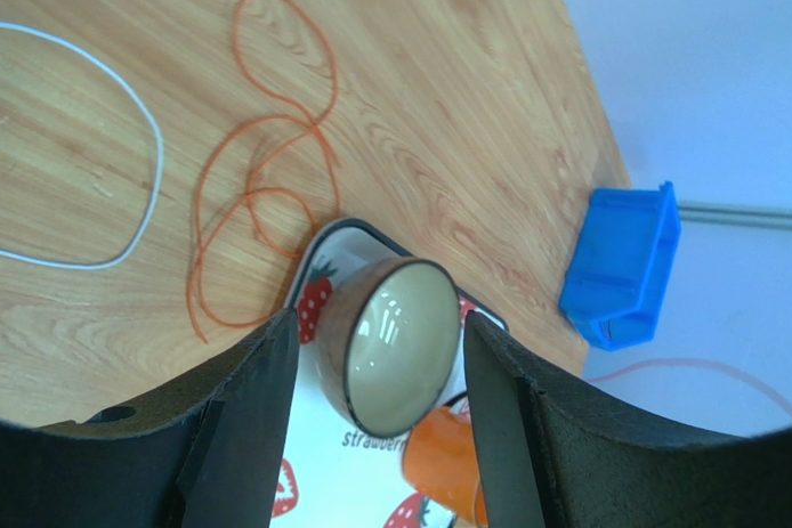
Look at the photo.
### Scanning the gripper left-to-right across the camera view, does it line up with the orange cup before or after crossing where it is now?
after

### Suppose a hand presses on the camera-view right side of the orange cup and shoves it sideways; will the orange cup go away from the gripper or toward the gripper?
toward the gripper

